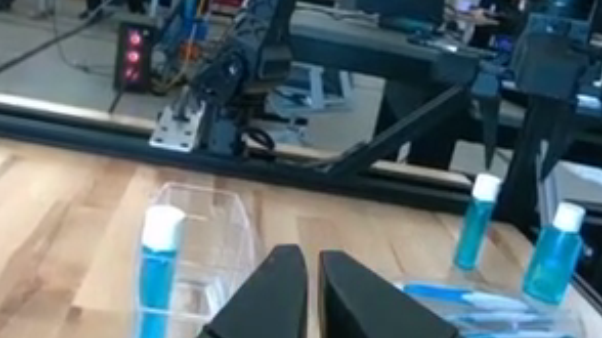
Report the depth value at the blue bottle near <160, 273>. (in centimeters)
Its depth is about 38.3 cm.
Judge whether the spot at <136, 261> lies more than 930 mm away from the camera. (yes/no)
no
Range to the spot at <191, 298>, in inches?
About 18.9 in from the camera.
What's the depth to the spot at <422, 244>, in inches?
Roughly 27.1 in.
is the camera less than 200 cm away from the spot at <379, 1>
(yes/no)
yes
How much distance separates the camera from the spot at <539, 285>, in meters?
About 0.617 m from the camera.
